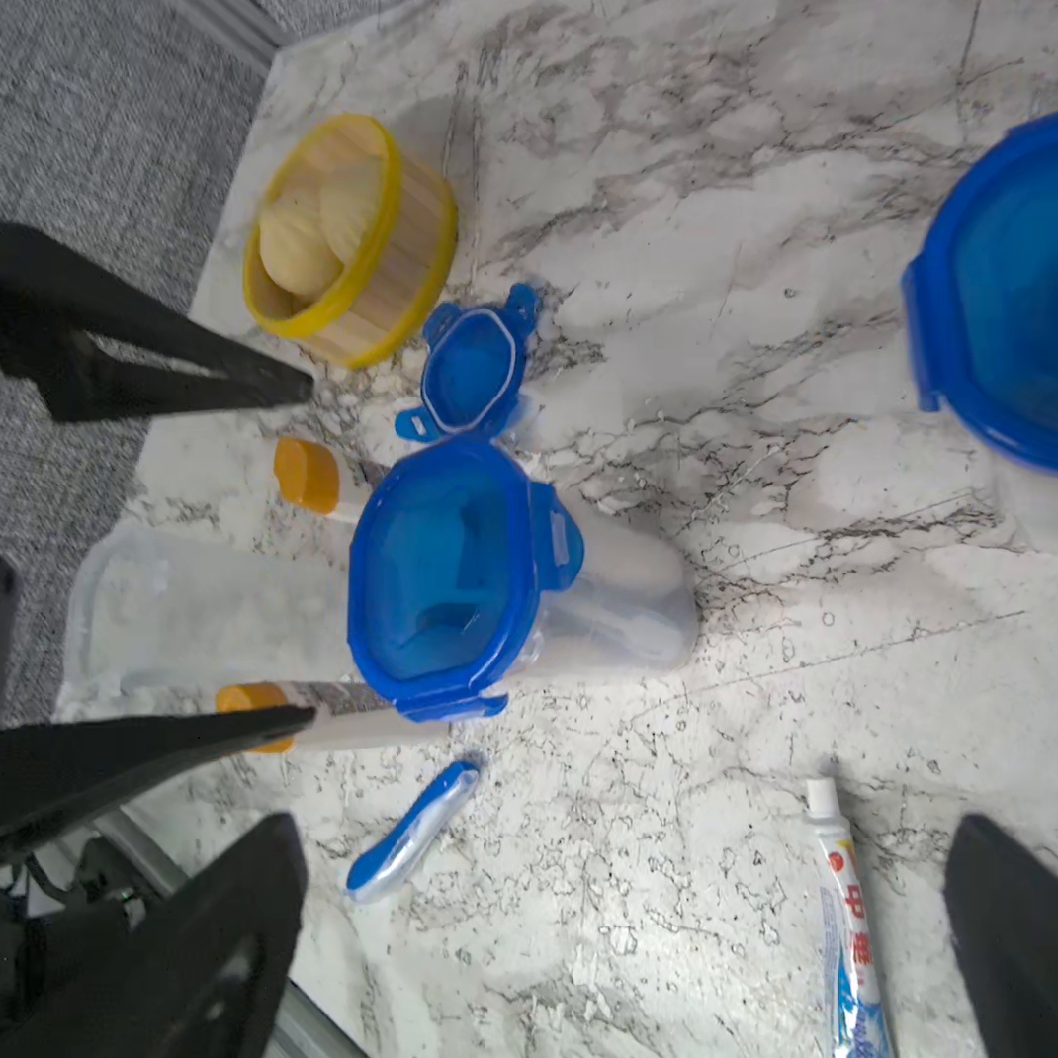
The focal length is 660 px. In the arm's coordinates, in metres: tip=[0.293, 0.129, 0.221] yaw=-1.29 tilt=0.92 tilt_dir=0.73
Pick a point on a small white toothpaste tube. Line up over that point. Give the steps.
Small white toothpaste tube: pixel (860, 1057)
Where the gripper would land: (894, 780)
Offset right in the picture: about -0.019 m
Offset up in the picture: about -0.086 m
Picture right, in the arm's axes = (cos(yaw), sin(yaw)) = (cos(-1.29), sin(-1.29)) = (0.277, -0.961)
Picture up, in the arm's axes = (-sin(yaw), cos(yaw)) = (0.961, 0.277)
Move = offset right * picture right + offset up * picture up = -0.019 * (0.277, -0.961) + (-0.086) * (0.961, 0.277) = (-0.088, -0.006) m
New position = tip + move = (0.293, 0.129) + (-0.088, -0.006) = (0.205, 0.123) m
Distance to move = sqrt((-0.088)^2 + (-0.006)^2) = 0.088 m
Lined up before moving (within 0.02 m)? 0.088 >= 0.02, so no
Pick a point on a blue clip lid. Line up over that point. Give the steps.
Blue clip lid: pixel (478, 340)
Where the gripper would land: (894, 780)
Offset right in the picture: about -0.239 m
Offset up in the picture: about 0.251 m
Picture right, in the arm's axes = (cos(yaw), sin(yaw)) = (cos(-1.29), sin(-1.29)) = (0.277, -0.961)
Picture up, in the arm's axes = (-sin(yaw), cos(yaw)) = (0.961, 0.277)
Move = offset right * picture right + offset up * picture up = -0.239 * (0.277, -0.961) + 0.251 * (0.961, 0.277) = (0.175, 0.299) m
New position = tip + move = (0.293, 0.129) + (0.175, 0.299) = (0.468, 0.428) m
Distance to move = sqrt(0.175^2 + 0.299^2) = 0.346 m
Lined up before moving (within 0.02 m)? 0.346 >= 0.02, so no
